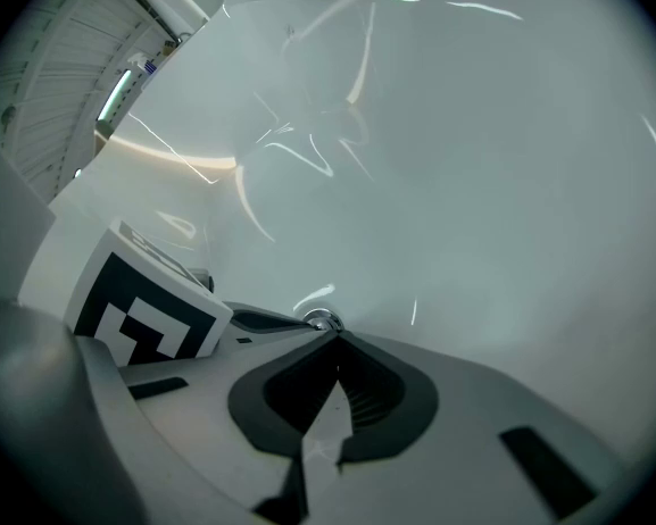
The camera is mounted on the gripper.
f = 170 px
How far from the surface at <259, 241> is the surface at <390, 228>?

23.9 cm

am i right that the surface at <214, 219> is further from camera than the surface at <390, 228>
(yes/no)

Yes

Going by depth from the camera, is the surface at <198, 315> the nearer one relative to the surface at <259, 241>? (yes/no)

Yes

